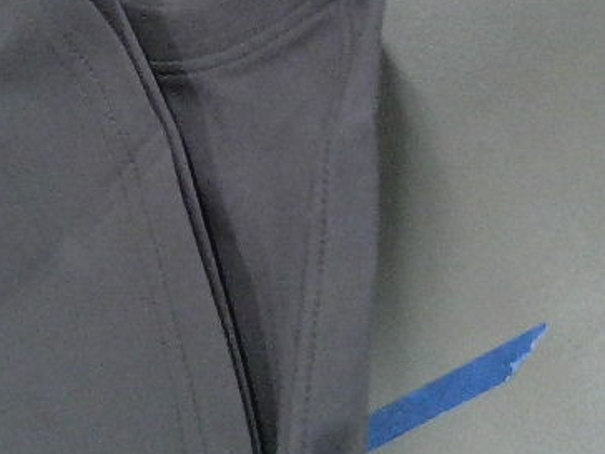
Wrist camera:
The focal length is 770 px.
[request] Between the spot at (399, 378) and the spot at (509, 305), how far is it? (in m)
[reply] 0.040
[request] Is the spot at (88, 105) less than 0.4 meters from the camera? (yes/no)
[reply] yes
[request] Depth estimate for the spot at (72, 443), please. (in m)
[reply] 0.260
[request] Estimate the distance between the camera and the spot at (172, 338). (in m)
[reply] 0.246
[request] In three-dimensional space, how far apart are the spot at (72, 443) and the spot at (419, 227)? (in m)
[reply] 0.137
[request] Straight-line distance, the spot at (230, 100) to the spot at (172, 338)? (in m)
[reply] 0.078
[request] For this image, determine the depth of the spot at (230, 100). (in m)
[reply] 0.239
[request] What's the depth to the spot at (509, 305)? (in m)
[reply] 0.238
